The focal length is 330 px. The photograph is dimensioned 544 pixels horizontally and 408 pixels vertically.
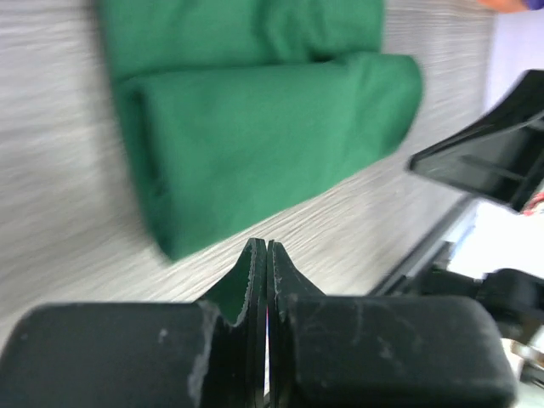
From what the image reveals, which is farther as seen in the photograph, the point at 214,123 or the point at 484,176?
the point at 484,176

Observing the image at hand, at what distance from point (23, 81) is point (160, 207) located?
6.7cm

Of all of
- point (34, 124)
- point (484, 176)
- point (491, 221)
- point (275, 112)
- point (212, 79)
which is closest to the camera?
point (34, 124)

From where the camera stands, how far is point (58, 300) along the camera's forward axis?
0.142m

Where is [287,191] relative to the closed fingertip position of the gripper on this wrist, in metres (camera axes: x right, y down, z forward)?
(0.012, -0.026, 0.042)

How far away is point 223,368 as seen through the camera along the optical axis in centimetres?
4.5

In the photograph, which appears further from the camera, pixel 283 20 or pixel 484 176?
pixel 484 176

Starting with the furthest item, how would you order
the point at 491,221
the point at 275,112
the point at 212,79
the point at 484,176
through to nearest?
1. the point at 491,221
2. the point at 484,176
3. the point at 275,112
4. the point at 212,79

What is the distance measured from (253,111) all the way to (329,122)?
2.41 inches

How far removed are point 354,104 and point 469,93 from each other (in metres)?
0.420

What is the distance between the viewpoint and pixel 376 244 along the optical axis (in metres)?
0.370

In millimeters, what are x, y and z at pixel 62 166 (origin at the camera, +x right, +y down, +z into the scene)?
(-86, -16, 134)

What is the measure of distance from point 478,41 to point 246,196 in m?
0.542

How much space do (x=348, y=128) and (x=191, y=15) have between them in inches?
4.60

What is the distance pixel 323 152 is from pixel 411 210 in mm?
272

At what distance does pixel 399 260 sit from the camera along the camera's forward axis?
1.420 ft

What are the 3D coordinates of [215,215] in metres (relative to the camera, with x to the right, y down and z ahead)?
(-0.027, 0.004, 0.157)

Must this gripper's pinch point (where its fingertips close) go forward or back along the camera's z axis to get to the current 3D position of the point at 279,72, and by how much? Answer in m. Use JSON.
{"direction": "forward", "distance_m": 0.028}

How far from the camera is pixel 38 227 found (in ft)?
0.433

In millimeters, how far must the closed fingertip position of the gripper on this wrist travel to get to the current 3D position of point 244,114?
62

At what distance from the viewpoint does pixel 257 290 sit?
0.294 ft

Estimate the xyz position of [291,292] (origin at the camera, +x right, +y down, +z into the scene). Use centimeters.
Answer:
(0.5, 2.2, 8.6)

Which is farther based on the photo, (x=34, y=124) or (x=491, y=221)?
(x=491, y=221)

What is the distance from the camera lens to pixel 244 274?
100mm

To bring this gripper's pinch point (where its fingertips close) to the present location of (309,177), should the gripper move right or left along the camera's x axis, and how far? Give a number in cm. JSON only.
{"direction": "right", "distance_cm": 2.6}

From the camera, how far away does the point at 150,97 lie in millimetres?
128

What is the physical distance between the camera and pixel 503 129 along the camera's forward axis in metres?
0.236
